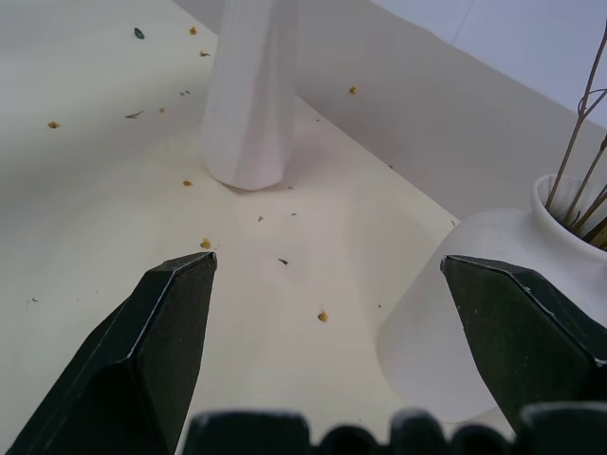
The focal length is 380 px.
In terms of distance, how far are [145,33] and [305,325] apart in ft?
1.38

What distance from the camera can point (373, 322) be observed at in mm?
263

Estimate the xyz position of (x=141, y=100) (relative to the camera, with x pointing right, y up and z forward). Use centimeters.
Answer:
(-15.6, 12.3, 37.1)

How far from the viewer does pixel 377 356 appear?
0.24 m

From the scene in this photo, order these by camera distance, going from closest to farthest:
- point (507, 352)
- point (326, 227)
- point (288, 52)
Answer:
point (507, 352) < point (288, 52) < point (326, 227)

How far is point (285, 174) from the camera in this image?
34.7 cm

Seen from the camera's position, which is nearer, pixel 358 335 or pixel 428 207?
pixel 358 335

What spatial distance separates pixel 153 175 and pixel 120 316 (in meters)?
0.27

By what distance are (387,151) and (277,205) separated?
0.525 ft

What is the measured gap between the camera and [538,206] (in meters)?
0.15

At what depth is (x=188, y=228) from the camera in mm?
280

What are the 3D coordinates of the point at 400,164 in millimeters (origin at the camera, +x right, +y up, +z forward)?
(108, 65, 401)

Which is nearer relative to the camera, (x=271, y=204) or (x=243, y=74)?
(x=243, y=74)

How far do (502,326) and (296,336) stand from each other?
178 millimetres

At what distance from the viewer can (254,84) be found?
253 mm

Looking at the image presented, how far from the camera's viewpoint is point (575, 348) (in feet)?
0.20

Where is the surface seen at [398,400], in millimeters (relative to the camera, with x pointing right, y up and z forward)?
(61, -107, 228)

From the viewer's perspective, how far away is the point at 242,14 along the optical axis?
0.759 ft

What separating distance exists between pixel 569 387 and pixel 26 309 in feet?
0.83

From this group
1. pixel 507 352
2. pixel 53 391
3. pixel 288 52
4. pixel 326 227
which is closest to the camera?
pixel 53 391

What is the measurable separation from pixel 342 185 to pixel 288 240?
9.2cm

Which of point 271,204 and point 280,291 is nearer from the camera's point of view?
point 280,291

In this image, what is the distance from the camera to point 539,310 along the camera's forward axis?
2.68 inches
